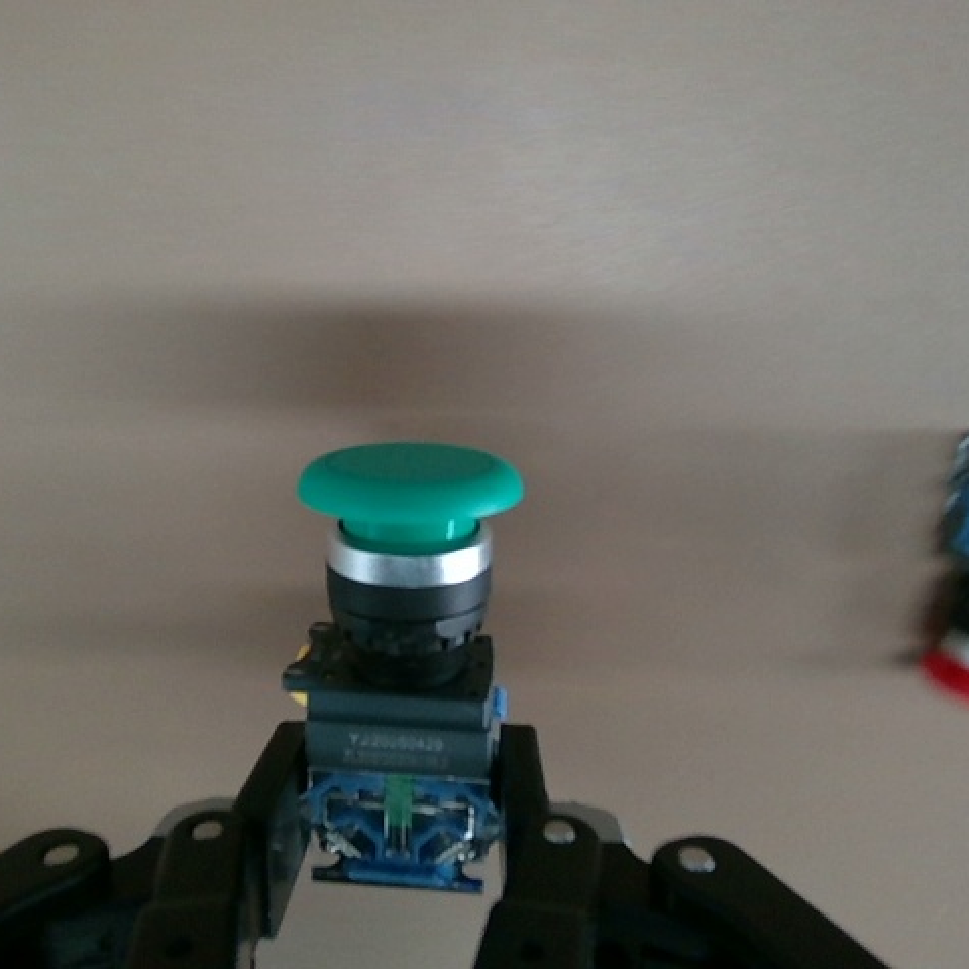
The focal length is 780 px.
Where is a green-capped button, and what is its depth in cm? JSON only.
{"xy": [408, 499], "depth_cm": 12.7}
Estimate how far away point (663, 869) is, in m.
0.108
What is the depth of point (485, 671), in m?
0.140
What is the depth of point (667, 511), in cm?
23.6
